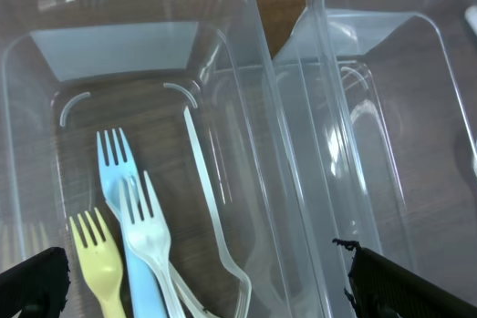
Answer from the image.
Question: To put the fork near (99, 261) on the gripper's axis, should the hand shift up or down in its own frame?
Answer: down

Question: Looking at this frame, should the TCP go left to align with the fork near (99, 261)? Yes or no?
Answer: yes

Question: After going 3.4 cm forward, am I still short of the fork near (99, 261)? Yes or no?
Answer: yes

